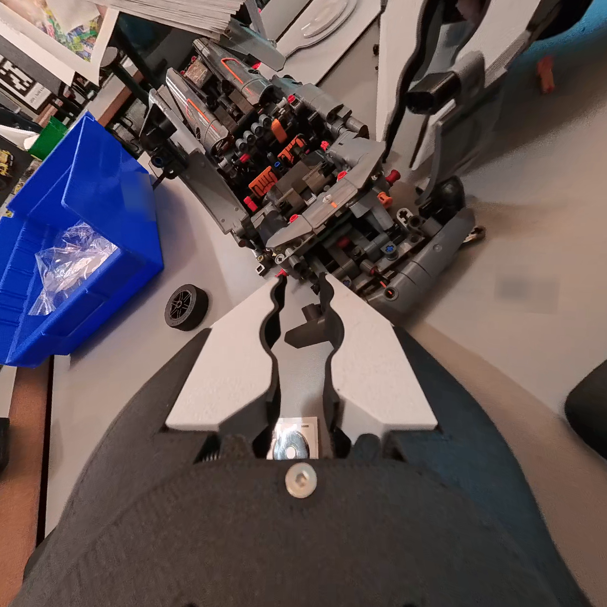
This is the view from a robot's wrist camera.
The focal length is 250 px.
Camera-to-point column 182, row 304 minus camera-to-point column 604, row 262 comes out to 118 millimetres.
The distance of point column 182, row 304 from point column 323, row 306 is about 157 millimetres.
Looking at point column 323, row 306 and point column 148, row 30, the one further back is point column 148, row 30.
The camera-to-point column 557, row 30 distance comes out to 149 millimetres.
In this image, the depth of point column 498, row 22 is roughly 109 millimetres.
